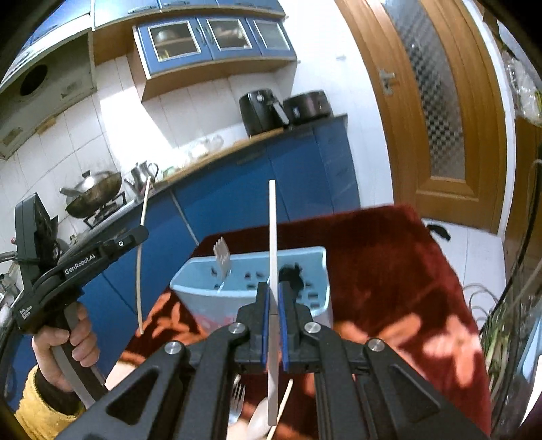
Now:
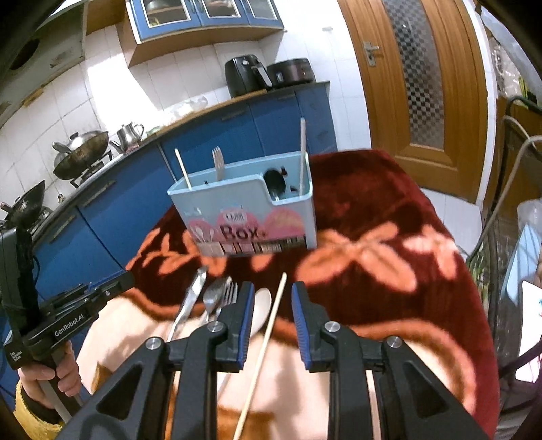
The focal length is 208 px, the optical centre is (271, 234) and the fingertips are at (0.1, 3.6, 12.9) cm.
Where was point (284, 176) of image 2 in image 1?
[300, 273]
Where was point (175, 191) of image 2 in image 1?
[177, 286]
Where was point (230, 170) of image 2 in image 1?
[238, 262]
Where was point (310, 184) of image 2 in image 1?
[327, 290]
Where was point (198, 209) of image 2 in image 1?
[202, 309]
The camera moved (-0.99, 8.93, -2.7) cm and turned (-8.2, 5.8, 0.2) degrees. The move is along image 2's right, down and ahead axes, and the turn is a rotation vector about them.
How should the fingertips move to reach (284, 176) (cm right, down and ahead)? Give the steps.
In image 1: (300, 273)
Lens distortion: small
Without the rotation = (300, 273) rotated by (8.2, -5.8, -0.2) degrees = (279, 242)
Parallax in y = 242 - 176 = 66 px
Pixels from centre = 242 - 234 = 8 px
Depth = (focal length * move down - pixels from centre * move ahead) / parallax = (208 * 8.93 - 8 * (-2.7)) / 66 = (1857.44 - (-21.6)) / 66 = 1879.04 / 66 = 28.5 cm
Right of the camera ~ 1.8 cm
Down from the camera ~ -8.2 cm
Offset = (right, down, depth) - fingertips = (1.8, -8.2, 28.5) - (0.1, 3.6, 12.9) = (1.7, -11.8, 15.6) cm
Between the fingers? no
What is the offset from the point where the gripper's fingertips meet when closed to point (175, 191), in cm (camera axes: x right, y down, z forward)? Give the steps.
In image 1: (177, 286)
Lens distortion: too large to triangulate
Depth by eye ~ 25.4 cm
Right of the camera ~ -13.0 cm
Down from the camera ~ -5.9 cm
Offset = (right, down, depth) - fingertips = (-13.0, -5.9, 25.4) - (0.1, 3.6, 12.9) = (-13.1, -9.5, 12.5) cm
Between the fingers? no
